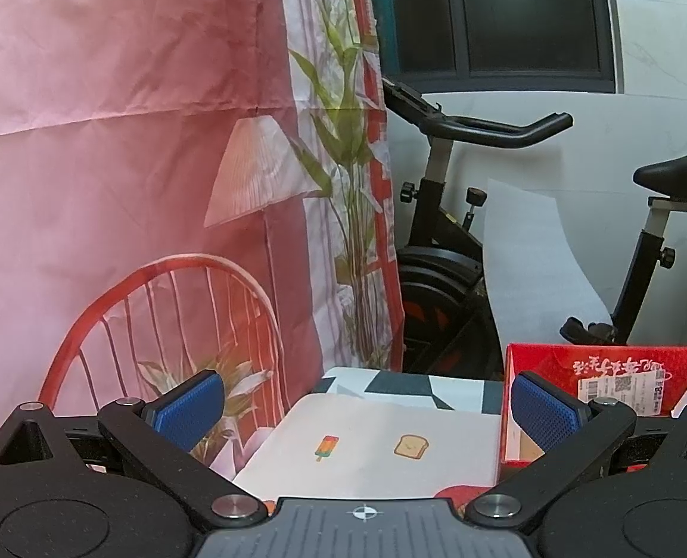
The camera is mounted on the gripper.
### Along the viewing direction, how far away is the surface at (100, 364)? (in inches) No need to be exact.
14 in

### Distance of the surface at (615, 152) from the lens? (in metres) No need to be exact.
1.09 m

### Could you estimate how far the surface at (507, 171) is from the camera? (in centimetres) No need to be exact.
124 cm

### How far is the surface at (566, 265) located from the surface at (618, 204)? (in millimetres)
278 mm

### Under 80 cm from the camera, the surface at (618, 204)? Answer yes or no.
No

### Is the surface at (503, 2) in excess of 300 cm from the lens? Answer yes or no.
No

